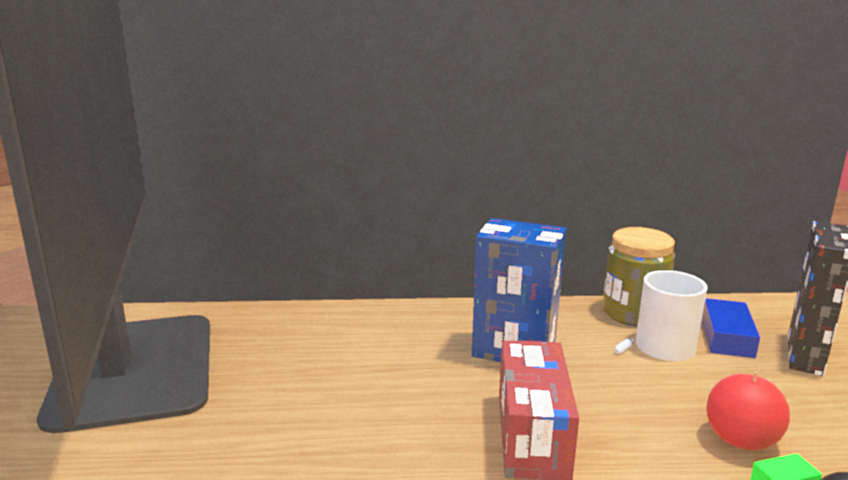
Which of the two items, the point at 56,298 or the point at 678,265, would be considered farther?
the point at 678,265

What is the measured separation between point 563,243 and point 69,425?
0.541 metres

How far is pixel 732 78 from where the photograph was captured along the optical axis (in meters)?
1.171

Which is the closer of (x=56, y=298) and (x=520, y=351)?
(x=56, y=298)

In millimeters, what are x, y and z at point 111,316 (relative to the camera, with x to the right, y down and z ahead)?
(-342, 84, 764)

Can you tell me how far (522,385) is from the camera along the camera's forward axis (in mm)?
671

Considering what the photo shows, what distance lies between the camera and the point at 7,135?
0.442 metres

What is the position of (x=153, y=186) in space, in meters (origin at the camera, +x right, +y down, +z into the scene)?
(-0.458, -0.091, 1.183)

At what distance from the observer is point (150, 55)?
1105 mm

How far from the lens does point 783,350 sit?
2.882 feet

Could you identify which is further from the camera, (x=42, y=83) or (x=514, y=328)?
(x=514, y=328)

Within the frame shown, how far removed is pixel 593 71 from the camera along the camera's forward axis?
45.41 inches

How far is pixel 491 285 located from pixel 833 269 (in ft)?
1.249

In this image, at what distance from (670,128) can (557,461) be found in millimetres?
742

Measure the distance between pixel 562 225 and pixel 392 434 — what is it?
0.646 meters

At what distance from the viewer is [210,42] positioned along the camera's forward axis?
3.620ft

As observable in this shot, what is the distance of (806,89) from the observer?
1185 millimetres
